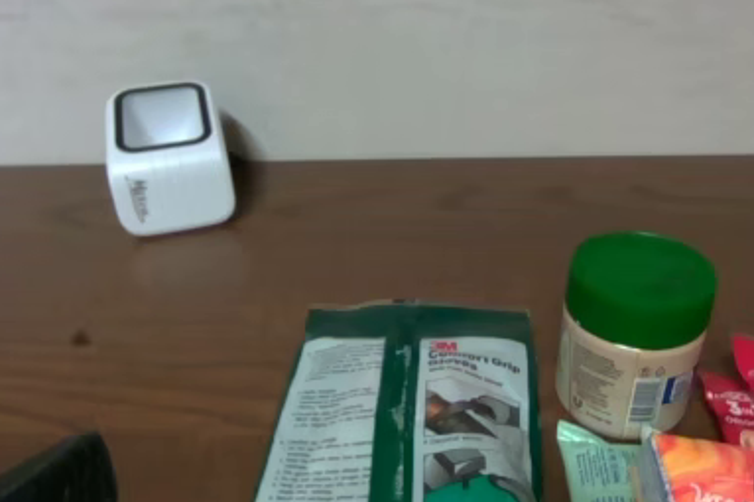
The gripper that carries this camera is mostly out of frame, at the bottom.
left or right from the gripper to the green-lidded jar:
Right.
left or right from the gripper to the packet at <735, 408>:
Right.
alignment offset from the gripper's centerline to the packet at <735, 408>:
15.3 cm right, 13.1 cm down.
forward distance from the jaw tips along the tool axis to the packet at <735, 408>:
18.4 cm.
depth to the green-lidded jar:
27.6 cm.
